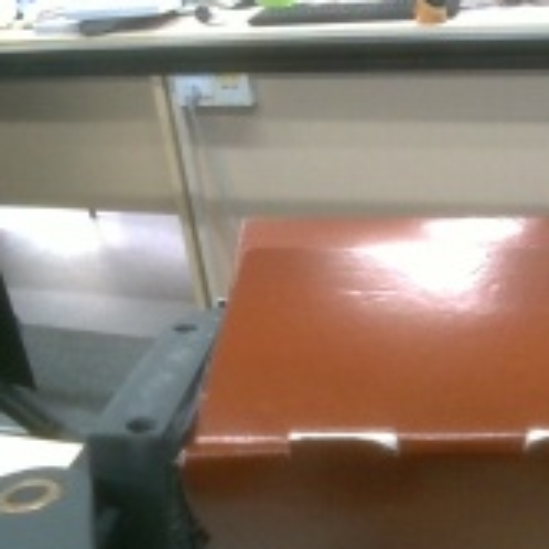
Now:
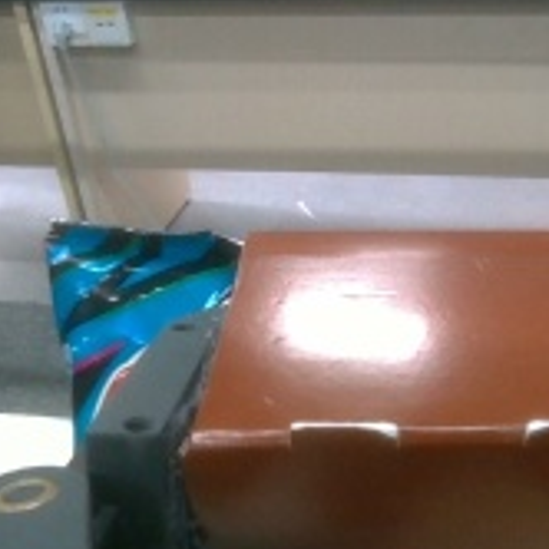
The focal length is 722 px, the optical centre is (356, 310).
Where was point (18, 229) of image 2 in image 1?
[139, 269]
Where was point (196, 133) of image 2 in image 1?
[307, 186]
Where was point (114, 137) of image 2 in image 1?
[231, 188]
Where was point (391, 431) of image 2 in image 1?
moved
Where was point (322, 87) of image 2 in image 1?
[426, 144]
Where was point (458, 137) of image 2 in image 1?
out of view
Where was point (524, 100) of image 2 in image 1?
out of view
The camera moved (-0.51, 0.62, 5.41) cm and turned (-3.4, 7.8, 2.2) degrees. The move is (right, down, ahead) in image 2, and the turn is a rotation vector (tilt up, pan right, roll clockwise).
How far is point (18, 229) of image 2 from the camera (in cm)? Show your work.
In image 1: (139, 269)
Lens distortion: small
Corrected for the turn = (139, 269) rotated by (3.4, -7.8, -2.2) degrees = (23, 233)
Parallax in x = 23 - 18 = 5 px, too small to triangulate
Depth ≈ 199.0 cm
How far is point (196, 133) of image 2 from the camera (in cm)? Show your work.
In image 1: (307, 186)
Lens distortion: small
Corrected for the turn = (307, 186) rotated by (3.4, -7.8, -2.2) degrees = (200, 142)
Parallax in y = 142 - 133 = 9 px, too small to triangulate
Depth ≈ 146.1 cm
